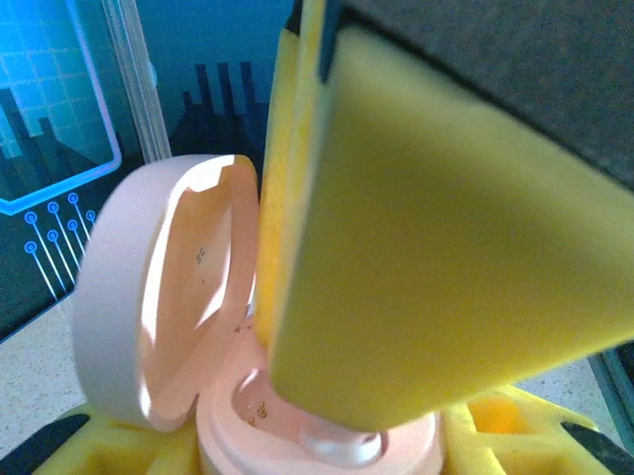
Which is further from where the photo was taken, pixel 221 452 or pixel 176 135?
pixel 176 135

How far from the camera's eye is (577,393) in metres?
0.38

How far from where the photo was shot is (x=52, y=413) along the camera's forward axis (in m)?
0.40

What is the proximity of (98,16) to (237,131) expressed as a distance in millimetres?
279

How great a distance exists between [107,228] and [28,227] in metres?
0.62

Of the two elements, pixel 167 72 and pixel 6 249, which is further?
pixel 167 72

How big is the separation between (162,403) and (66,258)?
660 millimetres

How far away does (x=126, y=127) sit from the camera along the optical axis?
0.70 m

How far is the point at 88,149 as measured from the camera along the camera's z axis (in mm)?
628

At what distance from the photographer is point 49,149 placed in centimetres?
56.7

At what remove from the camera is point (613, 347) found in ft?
1.38

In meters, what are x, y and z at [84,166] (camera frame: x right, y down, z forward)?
(-0.380, -0.115, 0.625)

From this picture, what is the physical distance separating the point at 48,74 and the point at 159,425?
66.8 cm

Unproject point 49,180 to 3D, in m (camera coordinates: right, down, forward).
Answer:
(-0.401, -0.084, 0.571)

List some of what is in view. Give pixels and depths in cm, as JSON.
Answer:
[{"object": "pink case", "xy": [223, 446], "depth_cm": 6.0}, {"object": "glossy whitish earbud", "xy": [342, 448], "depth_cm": 6.1}, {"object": "lid", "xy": [130, 298], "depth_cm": 5.6}]

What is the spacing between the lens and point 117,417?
0.06 meters

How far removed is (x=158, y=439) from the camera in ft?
0.21

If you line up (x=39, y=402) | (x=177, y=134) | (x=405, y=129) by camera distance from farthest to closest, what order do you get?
(x=177, y=134), (x=39, y=402), (x=405, y=129)
